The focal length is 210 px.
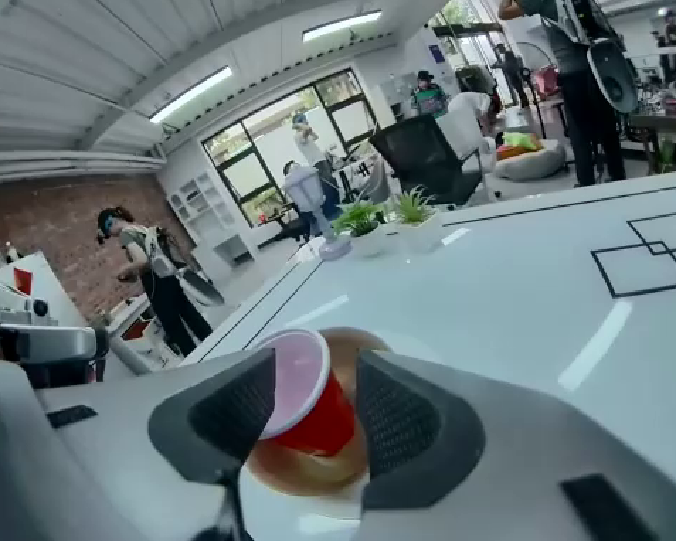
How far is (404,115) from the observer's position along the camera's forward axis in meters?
3.36

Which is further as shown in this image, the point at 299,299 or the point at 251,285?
the point at 251,285

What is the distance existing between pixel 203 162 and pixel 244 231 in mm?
1580

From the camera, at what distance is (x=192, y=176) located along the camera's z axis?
320.7cm

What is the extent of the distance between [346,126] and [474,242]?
14.843ft

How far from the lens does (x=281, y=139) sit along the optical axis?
11.777 feet

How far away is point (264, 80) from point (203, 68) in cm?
147.7

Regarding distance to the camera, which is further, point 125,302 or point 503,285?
point 125,302

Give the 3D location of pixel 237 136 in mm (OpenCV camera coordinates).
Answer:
(-1915, -2596, 3380)

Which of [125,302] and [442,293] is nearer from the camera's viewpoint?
[442,293]

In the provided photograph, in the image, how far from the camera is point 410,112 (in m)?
3.34

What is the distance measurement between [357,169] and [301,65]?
7.904 ft

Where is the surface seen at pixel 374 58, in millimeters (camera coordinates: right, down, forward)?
(883, -4147, 3093)

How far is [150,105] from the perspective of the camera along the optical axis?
1696mm

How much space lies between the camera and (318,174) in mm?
351

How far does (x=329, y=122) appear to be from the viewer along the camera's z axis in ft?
11.96

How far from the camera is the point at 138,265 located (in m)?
1.12
